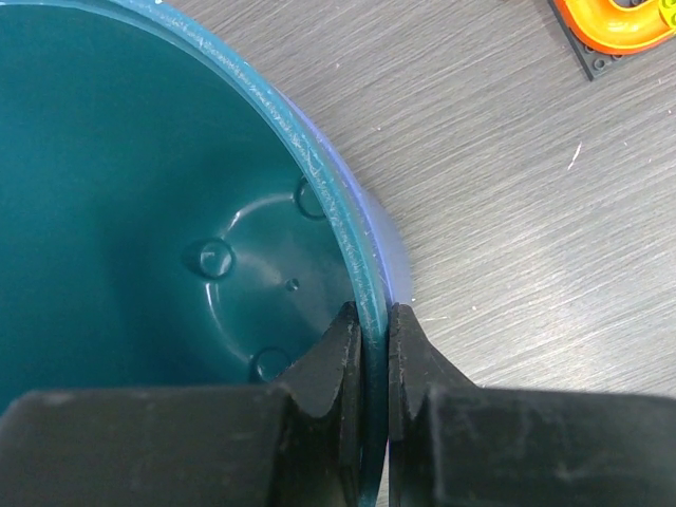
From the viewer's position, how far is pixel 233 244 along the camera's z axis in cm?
27.1

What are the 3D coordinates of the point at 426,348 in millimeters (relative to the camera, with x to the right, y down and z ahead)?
(20, 21, 100)

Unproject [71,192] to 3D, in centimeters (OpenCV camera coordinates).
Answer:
(-12.7, -2.9, 23.0)

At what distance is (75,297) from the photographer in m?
0.241

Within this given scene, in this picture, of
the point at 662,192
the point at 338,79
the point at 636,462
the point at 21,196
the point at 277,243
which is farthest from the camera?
the point at 338,79

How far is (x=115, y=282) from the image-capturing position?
252mm

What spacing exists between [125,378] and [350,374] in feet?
0.656

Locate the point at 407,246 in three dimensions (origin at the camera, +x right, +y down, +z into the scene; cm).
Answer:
(6.5, -0.6, 42.0)

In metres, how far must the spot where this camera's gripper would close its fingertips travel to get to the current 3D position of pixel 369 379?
0.057

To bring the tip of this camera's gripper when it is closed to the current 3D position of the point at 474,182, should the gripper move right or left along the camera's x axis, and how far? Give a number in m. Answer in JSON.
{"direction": "right", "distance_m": 0.112}

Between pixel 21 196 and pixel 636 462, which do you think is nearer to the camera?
pixel 636 462

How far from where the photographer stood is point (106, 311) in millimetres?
249

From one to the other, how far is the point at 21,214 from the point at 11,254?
19 mm

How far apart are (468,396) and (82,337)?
0.829ft

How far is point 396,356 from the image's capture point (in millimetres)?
95

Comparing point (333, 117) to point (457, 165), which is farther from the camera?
point (333, 117)

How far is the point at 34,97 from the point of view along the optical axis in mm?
197

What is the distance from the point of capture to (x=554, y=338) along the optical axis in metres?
0.389

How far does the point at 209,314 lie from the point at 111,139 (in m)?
0.105

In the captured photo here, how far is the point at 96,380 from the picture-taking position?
244mm

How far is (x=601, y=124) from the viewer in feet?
1.219

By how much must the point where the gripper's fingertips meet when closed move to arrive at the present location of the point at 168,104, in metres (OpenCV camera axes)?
(-0.085, -0.084, 0.059)

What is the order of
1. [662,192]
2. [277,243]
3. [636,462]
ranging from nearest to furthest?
[636,462]
[277,243]
[662,192]

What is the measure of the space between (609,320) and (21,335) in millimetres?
413

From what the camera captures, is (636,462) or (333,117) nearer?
(636,462)

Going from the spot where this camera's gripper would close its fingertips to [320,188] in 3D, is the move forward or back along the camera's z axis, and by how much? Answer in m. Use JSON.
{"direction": "back", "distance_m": 0.029}

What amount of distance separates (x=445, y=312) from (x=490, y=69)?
0.222 metres
